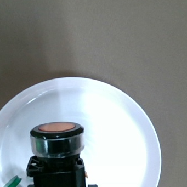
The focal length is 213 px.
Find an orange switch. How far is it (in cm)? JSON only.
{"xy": [57, 150], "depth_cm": 12.3}
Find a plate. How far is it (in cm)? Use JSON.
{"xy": [131, 150], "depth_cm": 23.1}
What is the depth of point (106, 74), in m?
0.22
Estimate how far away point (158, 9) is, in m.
0.21
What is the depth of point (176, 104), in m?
0.23
